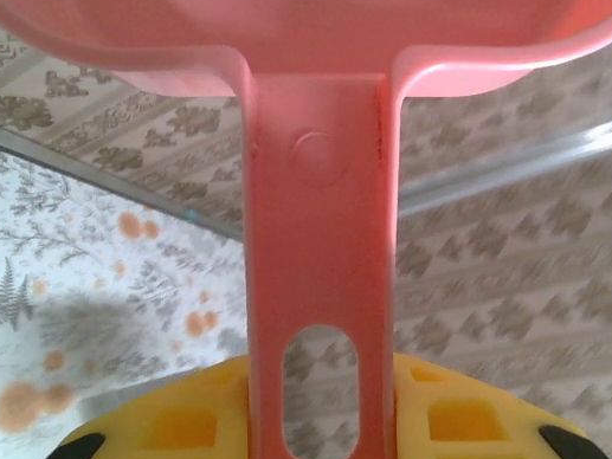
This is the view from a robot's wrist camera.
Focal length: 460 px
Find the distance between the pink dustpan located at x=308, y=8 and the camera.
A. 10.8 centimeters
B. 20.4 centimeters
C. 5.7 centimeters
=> A
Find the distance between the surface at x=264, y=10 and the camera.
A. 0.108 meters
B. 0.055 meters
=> A
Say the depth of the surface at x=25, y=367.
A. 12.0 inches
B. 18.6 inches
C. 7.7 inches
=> B
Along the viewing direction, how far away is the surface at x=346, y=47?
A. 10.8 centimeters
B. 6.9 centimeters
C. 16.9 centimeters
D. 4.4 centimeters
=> A
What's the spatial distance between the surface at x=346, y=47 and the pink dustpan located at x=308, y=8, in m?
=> 0.013 meters.
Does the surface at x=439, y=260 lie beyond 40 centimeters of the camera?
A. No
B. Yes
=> B
